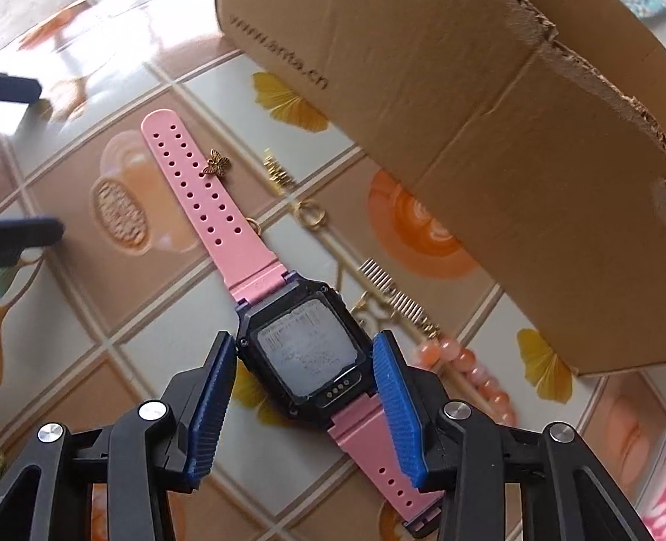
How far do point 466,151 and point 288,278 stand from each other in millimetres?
79

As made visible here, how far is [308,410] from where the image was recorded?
0.114 metres

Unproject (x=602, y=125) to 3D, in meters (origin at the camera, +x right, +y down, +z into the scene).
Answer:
(0.071, -0.036, 0.069)

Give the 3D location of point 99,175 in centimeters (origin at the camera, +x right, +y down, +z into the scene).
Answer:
(-10.2, -4.1, 13.1)

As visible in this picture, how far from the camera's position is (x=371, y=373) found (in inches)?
4.80

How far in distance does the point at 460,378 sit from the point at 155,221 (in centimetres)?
14.0

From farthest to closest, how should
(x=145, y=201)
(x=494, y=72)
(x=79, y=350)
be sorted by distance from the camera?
(x=145, y=201), (x=79, y=350), (x=494, y=72)

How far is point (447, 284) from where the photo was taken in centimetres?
15.2

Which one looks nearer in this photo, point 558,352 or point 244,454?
point 244,454

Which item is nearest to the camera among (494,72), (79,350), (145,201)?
(494,72)

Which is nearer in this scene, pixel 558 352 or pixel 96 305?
pixel 96 305

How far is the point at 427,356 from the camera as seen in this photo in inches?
5.48

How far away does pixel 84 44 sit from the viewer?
15.0cm

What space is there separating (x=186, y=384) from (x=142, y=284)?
55mm

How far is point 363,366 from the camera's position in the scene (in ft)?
0.400

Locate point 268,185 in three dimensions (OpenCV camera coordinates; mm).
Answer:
(-27, -35, 147)

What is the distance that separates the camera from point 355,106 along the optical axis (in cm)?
14.1

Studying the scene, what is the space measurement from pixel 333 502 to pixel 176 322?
89 millimetres

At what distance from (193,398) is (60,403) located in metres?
0.072

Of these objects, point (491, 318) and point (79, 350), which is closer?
point (79, 350)

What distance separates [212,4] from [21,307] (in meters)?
0.209

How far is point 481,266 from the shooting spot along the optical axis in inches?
6.22

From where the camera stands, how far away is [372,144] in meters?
0.153
